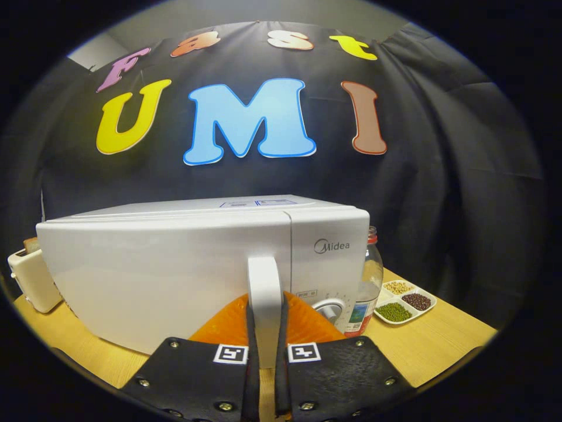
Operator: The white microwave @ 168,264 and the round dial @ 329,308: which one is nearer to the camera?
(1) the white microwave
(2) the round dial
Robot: (1) the white microwave
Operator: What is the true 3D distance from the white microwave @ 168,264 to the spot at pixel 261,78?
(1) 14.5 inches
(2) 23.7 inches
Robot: (2) 23.7 inches
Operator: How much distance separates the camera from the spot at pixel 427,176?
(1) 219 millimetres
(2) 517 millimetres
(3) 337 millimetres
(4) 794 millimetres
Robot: (2) 517 millimetres
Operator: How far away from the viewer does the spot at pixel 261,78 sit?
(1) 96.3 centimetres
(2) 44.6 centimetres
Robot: (2) 44.6 centimetres
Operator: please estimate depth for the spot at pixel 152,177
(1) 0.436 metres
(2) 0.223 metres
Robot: (1) 0.436 metres
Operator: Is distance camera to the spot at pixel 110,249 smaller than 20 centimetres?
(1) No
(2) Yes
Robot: (2) Yes
